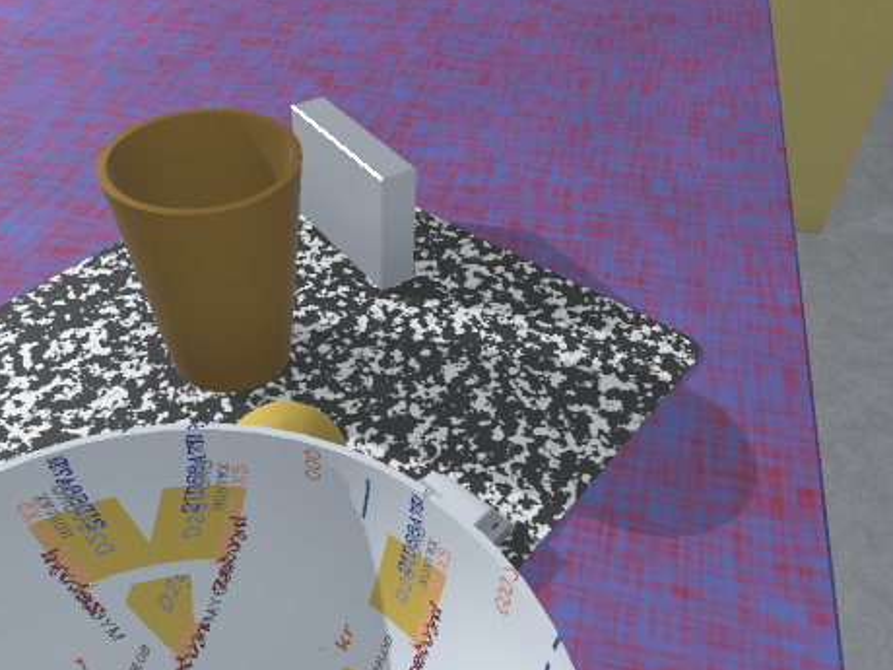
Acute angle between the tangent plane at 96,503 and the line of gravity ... 17°
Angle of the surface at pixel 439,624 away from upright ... 27°
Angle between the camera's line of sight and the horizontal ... 42°
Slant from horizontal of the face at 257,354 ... 83°
